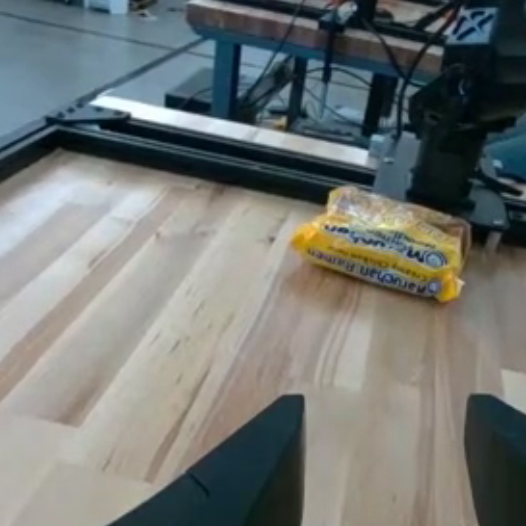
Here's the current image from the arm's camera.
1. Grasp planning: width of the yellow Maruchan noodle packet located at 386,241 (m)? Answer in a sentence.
The real-world width of the yellow Maruchan noodle packet located at 386,241 is close to 0.117m.
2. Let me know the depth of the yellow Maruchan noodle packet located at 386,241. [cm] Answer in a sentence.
From where the picture was taken, the yellow Maruchan noodle packet located at 386,241 is about 46.1cm away.
